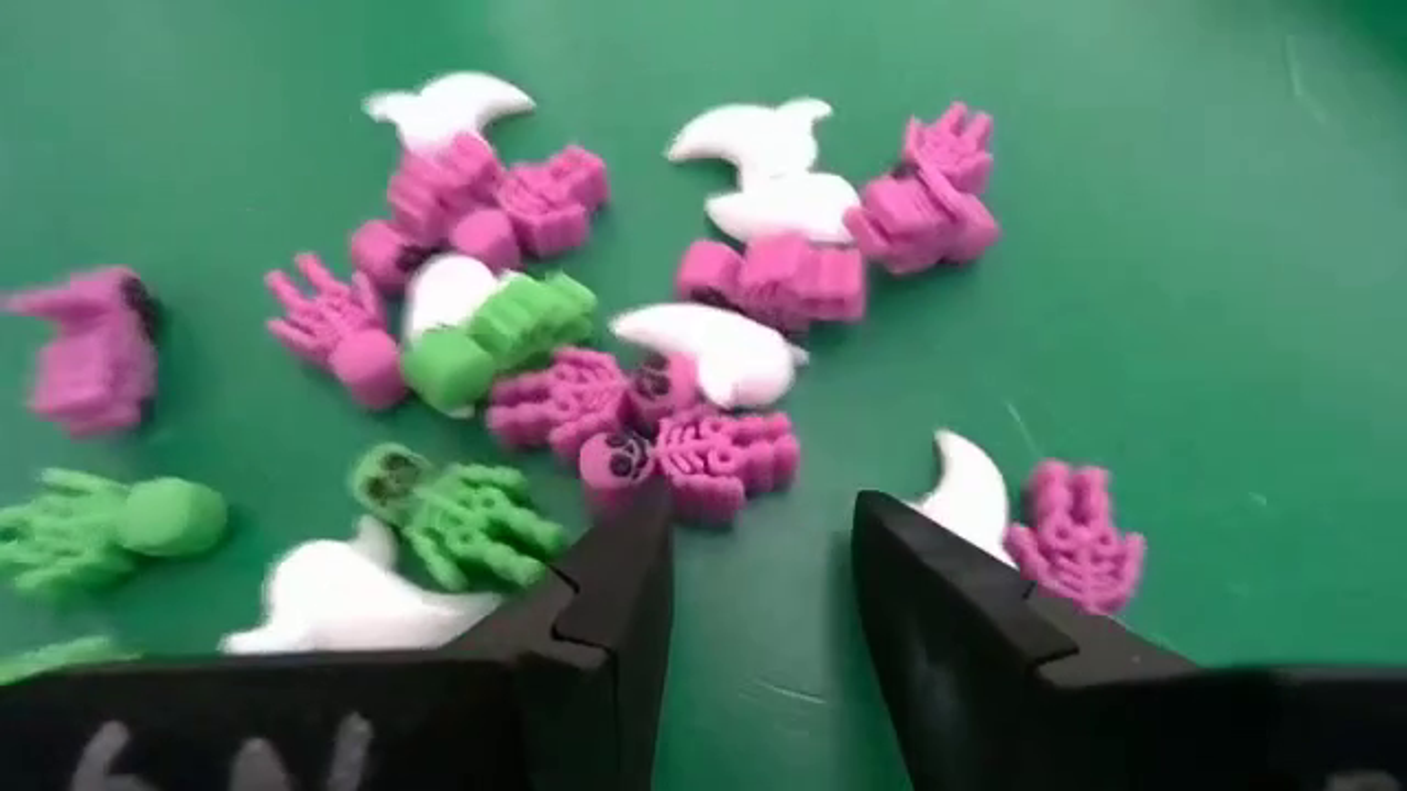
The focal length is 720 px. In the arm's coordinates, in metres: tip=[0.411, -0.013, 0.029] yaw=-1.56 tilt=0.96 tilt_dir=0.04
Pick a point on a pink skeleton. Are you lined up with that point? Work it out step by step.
Pink skeleton: at (702, 460)
Going straight down, the gripper lands at: (779, 538)
Error right in the image ~ -0.012 m
Error up in the image ~ 0.011 m
Image right, in the arm's axes = (cos(yaw), sin(yaw)) = (cos(-1.56), sin(-1.56)) = (0.011, -1.000)
Image up, in the arm's axes = (-sin(yaw), cos(yaw)) = (1.000, 0.011)
Move = error right * image right + error up * image up = -0.012 * (0.011, -1.000) + 0.011 * (1.000, 0.011) = (0.011, 0.012) m
Goal = tip + move = (0.411, -0.013) + (0.011, 0.012) = (0.422, -0.001) m
Distance to move = sqrt(0.011**2 + 0.012**2) = 0.016 m
Lined up (within 0.02 m)? 0.016 < 0.02, so yes
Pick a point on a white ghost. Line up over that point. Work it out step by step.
White ghost: at (959, 488)
Going straight down, the gripper lands at: (779, 538)
Error right in the image ~ 0.029 m
Error up in the image ~ 0.007 m
Image right, in the arm's axes = (cos(yaw), sin(yaw)) = (cos(-1.56), sin(-1.56)) = (0.011, -1.000)
Image up, in the arm's axes = (-sin(yaw), cos(yaw)) = (1.000, 0.011)
Move = error right * image right + error up * image up = 0.029 * (0.011, -1.000) + 0.007 * (1.000, 0.011) = (0.007, -0.029) m
Goal = tip + move = (0.411, -0.013) + (0.007, -0.029) = (0.418, -0.042) m
Distance to move = sqrt(0.007**2 + (-0.029)**2) = 0.030 m
Already lined up (within 0.02 m)? 0.030 >= 0.02, so no
